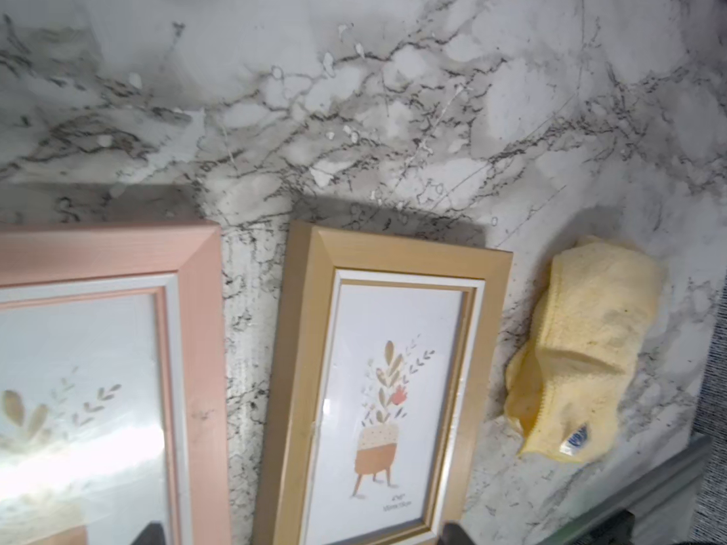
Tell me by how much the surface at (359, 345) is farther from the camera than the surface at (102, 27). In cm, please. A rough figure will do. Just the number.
8
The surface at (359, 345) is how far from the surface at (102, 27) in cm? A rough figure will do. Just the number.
17
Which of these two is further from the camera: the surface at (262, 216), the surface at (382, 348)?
surface at (382, 348)
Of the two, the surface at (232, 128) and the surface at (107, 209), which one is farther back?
surface at (232, 128)
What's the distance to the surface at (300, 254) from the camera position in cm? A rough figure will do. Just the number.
19
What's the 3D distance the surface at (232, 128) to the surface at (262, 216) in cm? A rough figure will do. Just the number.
4
